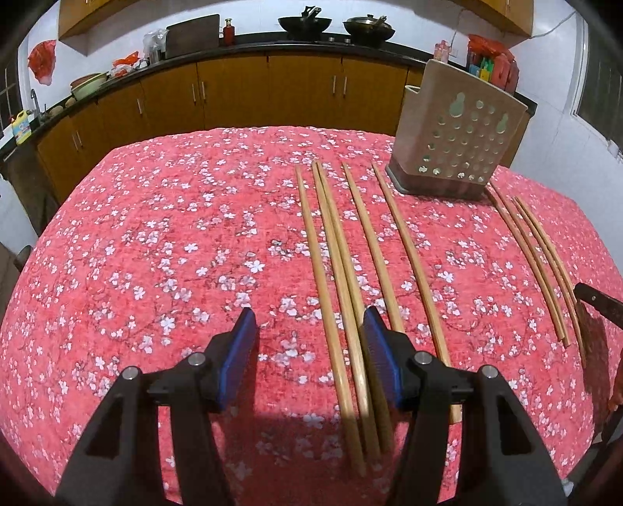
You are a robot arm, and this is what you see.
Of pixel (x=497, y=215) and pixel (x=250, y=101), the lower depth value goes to pixel (x=497, y=215).
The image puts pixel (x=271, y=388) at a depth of 112mm.
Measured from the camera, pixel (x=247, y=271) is 159mm away.
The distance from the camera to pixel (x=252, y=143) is 282mm.
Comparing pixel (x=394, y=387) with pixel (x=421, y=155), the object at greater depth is pixel (x=421, y=155).
